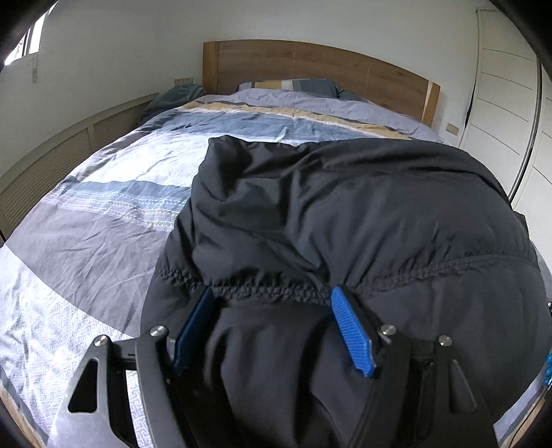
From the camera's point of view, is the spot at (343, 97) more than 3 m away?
no
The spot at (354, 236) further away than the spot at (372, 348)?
yes
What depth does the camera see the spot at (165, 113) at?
0.754 m
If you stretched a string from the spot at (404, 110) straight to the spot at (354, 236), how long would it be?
1.713 m
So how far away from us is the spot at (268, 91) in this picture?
1.056 m
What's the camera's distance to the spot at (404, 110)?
1.205 m
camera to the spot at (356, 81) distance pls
1.146 m
